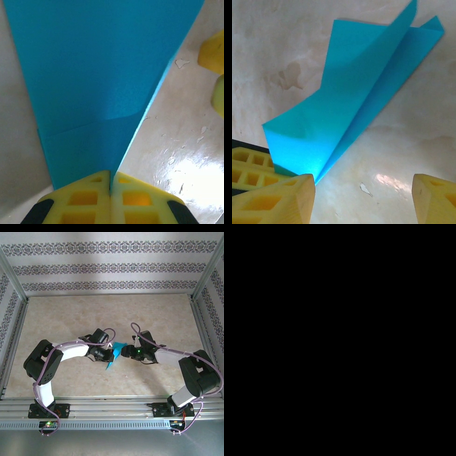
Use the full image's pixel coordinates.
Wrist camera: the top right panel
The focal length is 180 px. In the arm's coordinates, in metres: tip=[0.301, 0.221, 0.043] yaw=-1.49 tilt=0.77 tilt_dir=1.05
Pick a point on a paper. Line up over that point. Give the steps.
Paper: at (353, 93)
Spot straight below the gripper: (395, 166)
Offset right in the image ≈ -0.022 m
Offset up in the image ≈ 0.047 m
Image right, in the arm's axes = (cos(yaw), sin(yaw)) = (cos(-1.49), sin(-1.49)) = (0.081, -0.997)
Image up, in the arm's axes = (-sin(yaw), cos(yaw)) = (0.997, 0.081)
Move = offset right · image right + offset up · image up = -0.022 · (0.081, -0.997) + 0.047 · (0.997, 0.081) = (0.045, 0.026) m
Target = tip + move = (0.301, 0.221) + (0.045, 0.026) = (0.346, 0.247) m
Distance to move = √(0.045² + 0.026²) = 0.052 m
Lined up already (within 0.02 m)? 0.052 ≥ 0.02, so no
